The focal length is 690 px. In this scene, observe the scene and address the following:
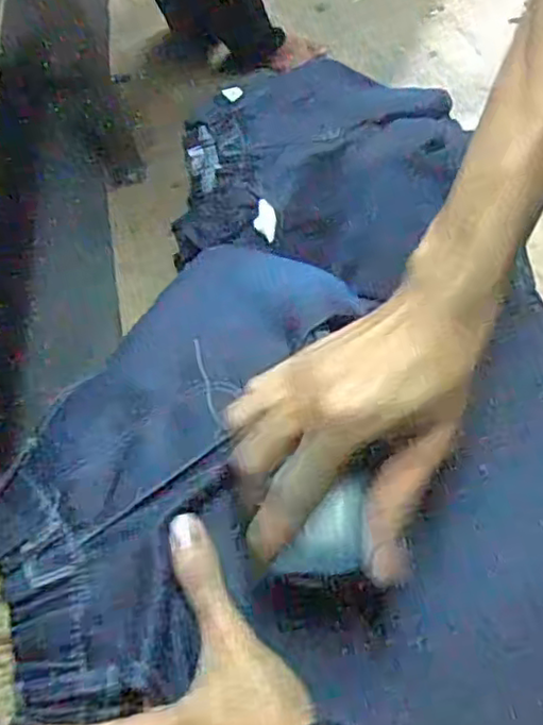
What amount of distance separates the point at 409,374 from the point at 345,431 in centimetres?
4.0

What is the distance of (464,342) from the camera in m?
0.34

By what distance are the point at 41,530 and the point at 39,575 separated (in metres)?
0.02

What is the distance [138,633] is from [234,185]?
0.65 m

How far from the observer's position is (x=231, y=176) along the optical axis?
35.76 inches

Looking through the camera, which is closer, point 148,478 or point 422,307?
point 422,307

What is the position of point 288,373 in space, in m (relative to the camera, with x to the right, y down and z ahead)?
(0.009, 0.002, 0.362)

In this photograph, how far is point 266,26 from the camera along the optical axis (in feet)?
5.64

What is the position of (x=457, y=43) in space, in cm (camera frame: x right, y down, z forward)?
(51.6, -88.6, 177.9)

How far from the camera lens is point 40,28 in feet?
2.27

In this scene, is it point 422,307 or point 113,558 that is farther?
point 113,558

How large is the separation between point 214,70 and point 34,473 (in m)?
1.55

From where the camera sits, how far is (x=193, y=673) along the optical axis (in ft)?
1.18

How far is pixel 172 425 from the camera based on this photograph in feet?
1.39

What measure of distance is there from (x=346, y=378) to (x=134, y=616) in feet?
0.53

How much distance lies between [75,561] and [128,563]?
2.9 centimetres

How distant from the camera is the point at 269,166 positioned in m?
0.91

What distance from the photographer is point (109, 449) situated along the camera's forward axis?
0.42 metres

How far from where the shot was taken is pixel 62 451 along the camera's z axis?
1.404 ft

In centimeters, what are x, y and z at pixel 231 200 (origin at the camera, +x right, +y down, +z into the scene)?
(-5.4, -22.1, 89.9)
